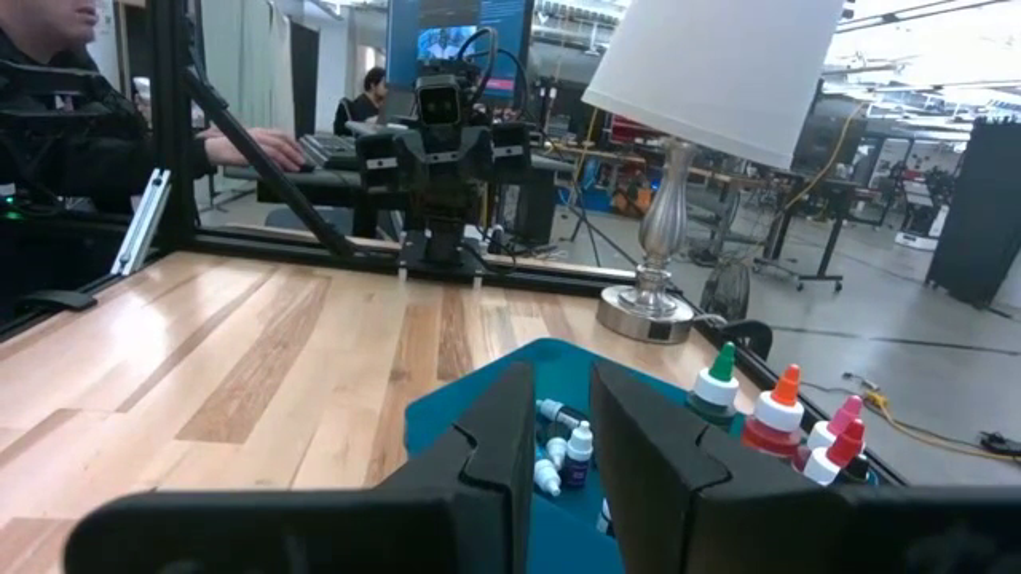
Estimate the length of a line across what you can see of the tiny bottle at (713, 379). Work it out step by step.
Actual size ≈ 2.7 cm
Edges: (699, 372), (737, 391)
Size in pixels = sqrt((737 - 699)^2 + (391 - 372)^2) = 42 px
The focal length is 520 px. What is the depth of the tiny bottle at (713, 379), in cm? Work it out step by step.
Depth = focal length * actual size / size in pixels = 520 * 2.7 / 42 = 33.4 cm
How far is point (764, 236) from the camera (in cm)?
459.8
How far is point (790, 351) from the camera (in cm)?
311.8
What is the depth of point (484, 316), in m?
0.660
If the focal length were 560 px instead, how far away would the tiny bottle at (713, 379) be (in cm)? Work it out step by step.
Depth = focal length * actual size / size in pixels = 560 * 2.7 / 42 = 36.0 cm
